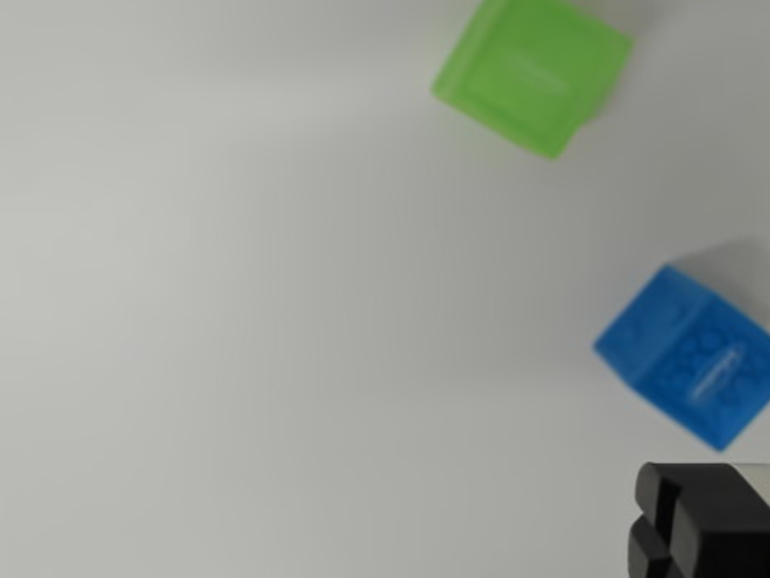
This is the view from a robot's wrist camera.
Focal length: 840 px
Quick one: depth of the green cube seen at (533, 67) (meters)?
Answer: Depth: 0.341m.
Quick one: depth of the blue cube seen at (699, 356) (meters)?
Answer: Depth: 0.366m.
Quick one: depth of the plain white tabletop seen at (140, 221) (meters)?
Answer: Depth: 0.409m.
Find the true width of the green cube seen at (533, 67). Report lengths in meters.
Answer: Just about 0.068m.
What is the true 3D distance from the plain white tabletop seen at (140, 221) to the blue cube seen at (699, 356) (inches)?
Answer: Looks like 10.3in.
